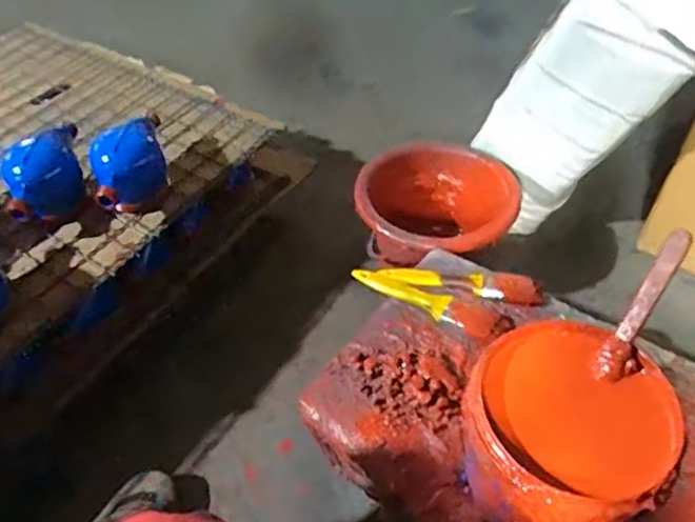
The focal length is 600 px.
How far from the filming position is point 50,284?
2.155 feet

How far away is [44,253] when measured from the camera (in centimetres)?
68.9

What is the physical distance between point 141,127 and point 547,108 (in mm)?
553

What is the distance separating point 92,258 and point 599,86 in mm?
622

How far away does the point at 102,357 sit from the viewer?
2.273 ft

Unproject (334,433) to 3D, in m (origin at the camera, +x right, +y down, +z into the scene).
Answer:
(-0.012, 0.158, 0.551)

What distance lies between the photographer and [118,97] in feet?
2.883

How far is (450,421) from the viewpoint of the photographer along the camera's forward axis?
541mm

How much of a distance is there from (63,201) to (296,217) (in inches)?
13.52

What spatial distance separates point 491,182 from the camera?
83.1 cm

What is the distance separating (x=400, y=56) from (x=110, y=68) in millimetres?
1059

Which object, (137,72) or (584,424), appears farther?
(137,72)

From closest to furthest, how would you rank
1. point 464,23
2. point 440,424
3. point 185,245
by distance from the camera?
point 440,424, point 185,245, point 464,23

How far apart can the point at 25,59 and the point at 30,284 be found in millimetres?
473

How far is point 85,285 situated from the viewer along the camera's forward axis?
66.1 centimetres

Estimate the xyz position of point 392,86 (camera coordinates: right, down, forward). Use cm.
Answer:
(13.8, -53.8, 184.6)

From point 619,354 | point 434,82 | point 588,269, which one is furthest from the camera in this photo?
point 434,82

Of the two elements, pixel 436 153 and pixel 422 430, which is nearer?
pixel 422 430

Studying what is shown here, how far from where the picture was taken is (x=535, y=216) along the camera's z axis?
937 mm

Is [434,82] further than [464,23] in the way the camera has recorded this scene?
Yes

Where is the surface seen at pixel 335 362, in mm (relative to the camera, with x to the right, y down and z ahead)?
(-12, 102, 601)

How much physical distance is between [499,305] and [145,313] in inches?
17.03

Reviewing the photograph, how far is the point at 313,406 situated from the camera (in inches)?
22.69
